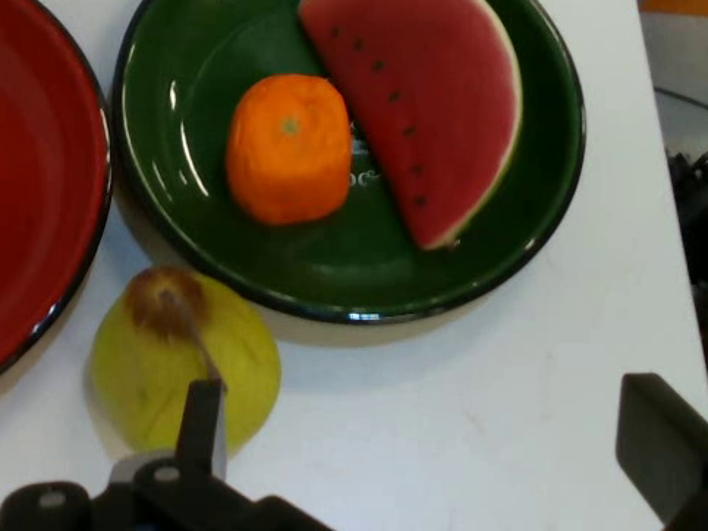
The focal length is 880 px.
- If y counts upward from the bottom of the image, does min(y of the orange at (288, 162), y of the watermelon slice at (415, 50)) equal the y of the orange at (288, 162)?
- Yes.
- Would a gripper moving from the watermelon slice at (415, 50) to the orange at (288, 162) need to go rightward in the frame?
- No.
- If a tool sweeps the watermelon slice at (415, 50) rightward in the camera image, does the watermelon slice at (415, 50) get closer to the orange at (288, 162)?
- No.
